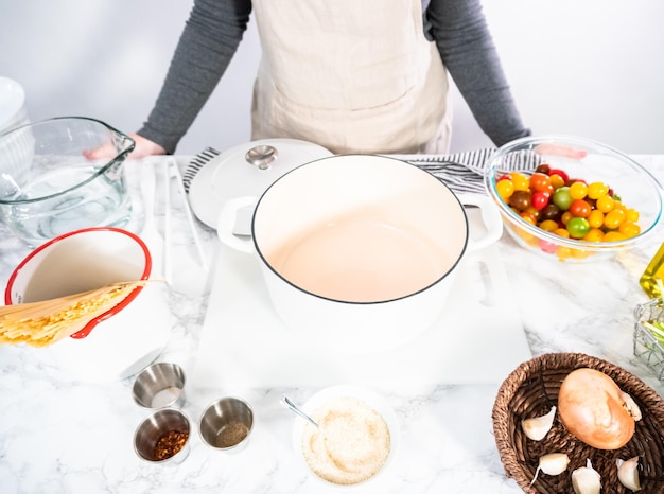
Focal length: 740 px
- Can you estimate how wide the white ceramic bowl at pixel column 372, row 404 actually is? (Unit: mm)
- My estimate is 119 mm.
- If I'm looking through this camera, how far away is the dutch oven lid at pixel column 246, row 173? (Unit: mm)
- Looks like 1015 mm.
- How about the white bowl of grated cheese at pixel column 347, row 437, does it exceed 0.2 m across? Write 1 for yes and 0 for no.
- 0
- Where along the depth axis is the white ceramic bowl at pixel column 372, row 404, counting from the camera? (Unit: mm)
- It's roughly 756 mm from the lens.
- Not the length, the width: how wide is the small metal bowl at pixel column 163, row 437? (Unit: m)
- I'd estimate 0.063 m.
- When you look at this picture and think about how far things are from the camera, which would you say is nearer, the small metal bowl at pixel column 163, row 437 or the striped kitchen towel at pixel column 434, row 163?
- The small metal bowl is nearer the lens.
